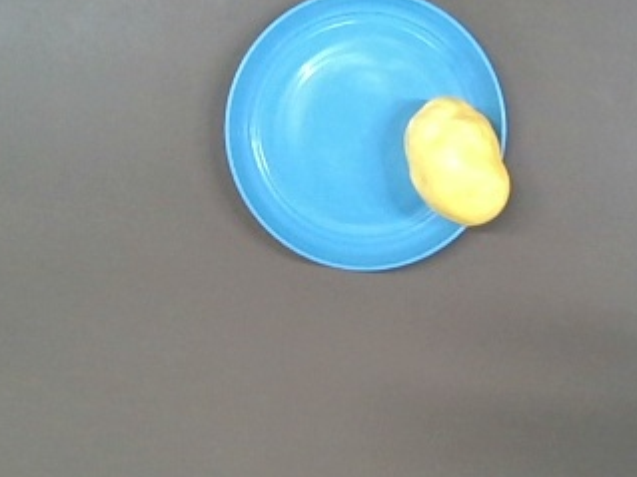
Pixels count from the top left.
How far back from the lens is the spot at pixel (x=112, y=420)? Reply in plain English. In this image, the depth of the spot at pixel (x=112, y=420) is roughly 60.8 cm.
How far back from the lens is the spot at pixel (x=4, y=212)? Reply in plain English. In this image, the depth of the spot at pixel (x=4, y=212) is roughly 58.6 cm.
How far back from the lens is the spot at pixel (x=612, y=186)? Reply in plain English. In this image, the depth of the spot at pixel (x=612, y=186) is roughly 56.9 cm.
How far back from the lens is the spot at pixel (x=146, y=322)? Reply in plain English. In this image, the depth of the spot at pixel (x=146, y=322) is roughly 59.5 cm.
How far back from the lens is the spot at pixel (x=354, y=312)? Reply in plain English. In this image, the depth of the spot at pixel (x=354, y=312) is roughly 58.9 cm.
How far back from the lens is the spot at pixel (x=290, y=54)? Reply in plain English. In this image, the depth of the spot at pixel (x=290, y=54) is roughly 55.2 cm.
